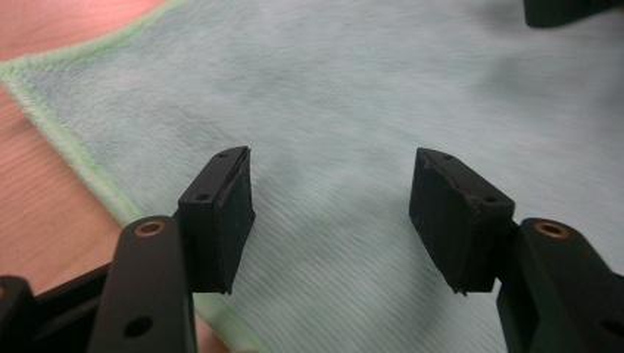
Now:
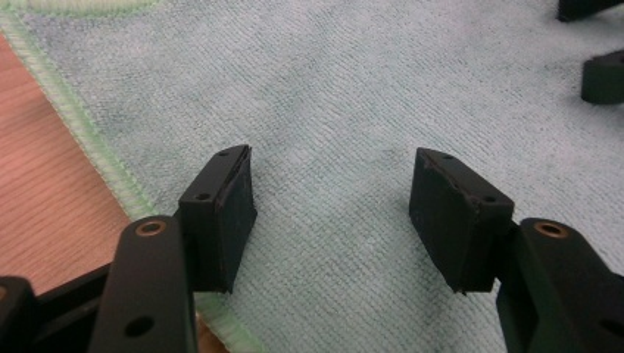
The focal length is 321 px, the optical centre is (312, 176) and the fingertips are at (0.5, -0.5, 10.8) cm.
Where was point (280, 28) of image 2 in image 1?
[253, 38]
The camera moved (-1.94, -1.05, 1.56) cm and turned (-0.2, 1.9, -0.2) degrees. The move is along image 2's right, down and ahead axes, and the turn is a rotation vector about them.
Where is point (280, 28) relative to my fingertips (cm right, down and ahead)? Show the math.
Match in image 1: (253, 38)
Lens distortion: small
Corrected for the turn = (253, 38) rotated by (0.2, -1.9, 0.2) degrees = (242, 36)
Shift in x = 242 - 280 = -38 px
Pixels from centre = 242 - 312 = -70 px
Depth = (focal length * move right - pixels from centre * move ahead) / shift = (321 * (-1.94) - (-70) * 1.56) / (-38) = (-622.74 - (-109.2)) / (-38) = -513.54 / (-38) = 13.5 cm
Right of the camera = (x - centre x) * depth / focal length = (280 - 312) * 13.5 / 321 = -1.3 cm
Down from the camera = (y - centre y) * depth / focal length = (28 - 176) * 13.5 / 321 = -6.2 cm
From the fingertips = (right, down, depth) - fingertips = (-1.3, -6.2, 13.5) - (0.5, -0.5, 10.8) = (-1.8, -5.7, 2.7) cm
Would the fingertips close on that exact spot? no
